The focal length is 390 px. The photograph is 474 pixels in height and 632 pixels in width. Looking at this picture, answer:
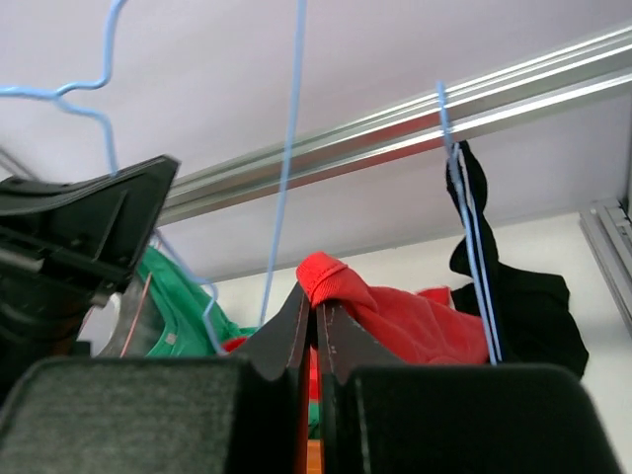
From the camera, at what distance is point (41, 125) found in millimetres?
785

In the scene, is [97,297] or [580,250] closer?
[97,297]

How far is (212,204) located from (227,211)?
1.809ft

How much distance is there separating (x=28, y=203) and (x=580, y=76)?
344mm

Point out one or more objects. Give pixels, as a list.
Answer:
- red fabric (395,316)

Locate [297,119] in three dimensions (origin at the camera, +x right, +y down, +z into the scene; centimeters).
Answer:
(-3.5, -22.1, 69.6)

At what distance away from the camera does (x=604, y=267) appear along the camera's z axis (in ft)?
2.049

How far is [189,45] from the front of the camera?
61.6cm

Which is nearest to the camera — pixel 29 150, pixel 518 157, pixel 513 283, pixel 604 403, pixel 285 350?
pixel 285 350

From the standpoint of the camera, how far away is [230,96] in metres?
0.675

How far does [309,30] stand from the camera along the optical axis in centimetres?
57.6

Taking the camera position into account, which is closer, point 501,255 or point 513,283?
point 513,283

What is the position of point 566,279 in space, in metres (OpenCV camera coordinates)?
(0.430, 0.065, 0.659)

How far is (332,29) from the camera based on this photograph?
571 mm

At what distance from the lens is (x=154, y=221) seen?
259 mm

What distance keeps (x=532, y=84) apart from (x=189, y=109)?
618 mm

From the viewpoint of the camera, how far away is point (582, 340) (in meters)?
0.589

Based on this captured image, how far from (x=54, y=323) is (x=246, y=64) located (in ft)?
1.659
